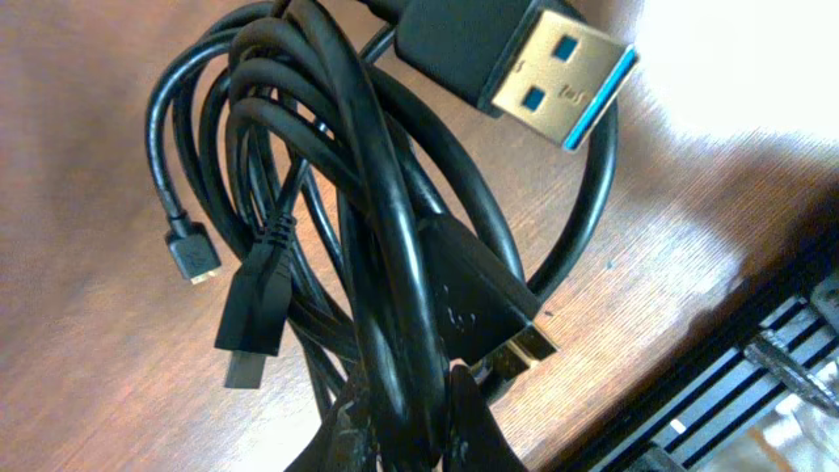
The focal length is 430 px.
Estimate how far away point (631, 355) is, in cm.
28.7
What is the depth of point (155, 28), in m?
0.223
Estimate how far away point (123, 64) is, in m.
0.226
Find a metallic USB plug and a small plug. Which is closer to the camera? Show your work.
Metallic USB plug: pixel (572, 66), depth ~ 9.0 cm
Small plug: pixel (254, 315), depth ~ 12.0 cm
Comparison: 9.0 < 12.0
Answer: metallic USB plug
